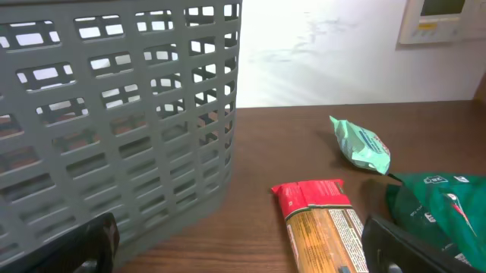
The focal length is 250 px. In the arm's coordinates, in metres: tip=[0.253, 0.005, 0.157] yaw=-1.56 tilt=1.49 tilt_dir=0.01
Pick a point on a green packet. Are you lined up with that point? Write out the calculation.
Green packet: pixel (449, 193)
Where the gripper would land if lowered straight down: below the image
Offset right in the image ~ 0.197 m
Offset up in the image ~ 0.113 m
Image right, in the arm's axes = (cos(yaw), sin(yaw)) = (cos(-1.56), sin(-1.56)) = (0.011, -1.000)
Image up, in the arm's axes = (-sin(yaw), cos(yaw)) = (1.000, 0.011)
Move = offset right * image right + offset up * image up = 0.197 * (0.011, -1.000) + 0.113 * (1.000, 0.011) = (0.115, -0.196) m
Goal = tip + move = (0.253, 0.005) + (0.115, -0.196) = (0.368, -0.191) m
Distance to move = sqrt(0.115**2 + (-0.196)**2) = 0.227 m
Lined up (within 0.02 m)? 0.227 >= 0.02, so no
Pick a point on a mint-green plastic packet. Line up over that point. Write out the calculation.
Mint-green plastic packet: pixel (363, 148)
Where the gripper would land if lowered straight down: below the image
Offset right in the image ~ 0.174 m
Offset up in the image ~ 0.242 m
Image right, in the arm's axes = (cos(yaw), sin(yaw)) = (cos(-1.56), sin(-1.56)) = (0.011, -1.000)
Image up, in the arm's axes = (-sin(yaw), cos(yaw)) = (1.000, 0.011)
Move = offset right * image right + offset up * image up = 0.174 * (0.011, -1.000) + 0.242 * (1.000, 0.011) = (0.244, -0.171) m
Goal = tip + move = (0.253, 0.005) + (0.244, -0.171) = (0.497, -0.166) m
Distance to move = sqrt(0.244**2 + (-0.171)**2) = 0.298 m
Lined up before the move (within 0.02 m)? 0.298 >= 0.02, so no
